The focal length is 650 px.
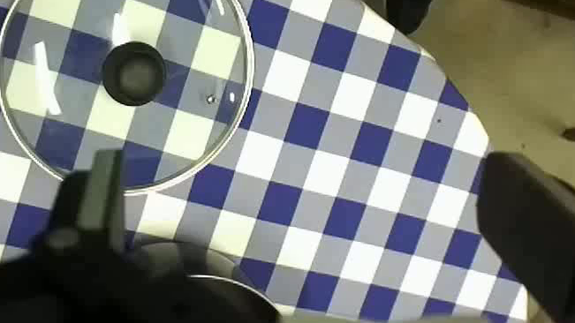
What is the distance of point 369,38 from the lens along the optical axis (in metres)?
0.692

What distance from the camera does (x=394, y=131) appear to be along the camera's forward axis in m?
0.731

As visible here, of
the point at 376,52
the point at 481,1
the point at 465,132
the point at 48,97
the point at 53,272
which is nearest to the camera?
the point at 53,272

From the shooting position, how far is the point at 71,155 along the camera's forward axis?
0.601 m

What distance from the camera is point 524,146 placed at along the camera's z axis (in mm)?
1867

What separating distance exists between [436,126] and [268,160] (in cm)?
19.7

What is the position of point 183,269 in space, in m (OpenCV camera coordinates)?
(-0.096, 0.100, 0.600)

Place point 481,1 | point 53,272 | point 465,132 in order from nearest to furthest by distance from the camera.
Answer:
1. point 53,272
2. point 465,132
3. point 481,1

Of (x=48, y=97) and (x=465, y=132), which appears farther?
(x=465, y=132)

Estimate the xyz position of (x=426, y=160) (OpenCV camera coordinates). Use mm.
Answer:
(150, -3, 756)

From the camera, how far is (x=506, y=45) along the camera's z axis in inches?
69.30

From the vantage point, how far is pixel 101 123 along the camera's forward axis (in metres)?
0.603

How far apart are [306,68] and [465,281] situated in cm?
33.1

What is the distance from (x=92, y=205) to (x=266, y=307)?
49.1cm

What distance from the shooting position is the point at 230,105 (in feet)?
2.114

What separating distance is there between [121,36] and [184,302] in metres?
0.535

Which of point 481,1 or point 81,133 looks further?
point 481,1

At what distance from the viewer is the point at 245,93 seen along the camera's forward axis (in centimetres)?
63.9

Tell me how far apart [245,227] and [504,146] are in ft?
4.290

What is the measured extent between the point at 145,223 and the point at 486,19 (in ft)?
4.311

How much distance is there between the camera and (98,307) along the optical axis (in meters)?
0.097

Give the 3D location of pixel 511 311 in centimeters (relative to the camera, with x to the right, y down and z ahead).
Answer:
(26.3, 17.7, 85.7)

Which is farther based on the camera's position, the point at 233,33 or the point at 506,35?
the point at 506,35
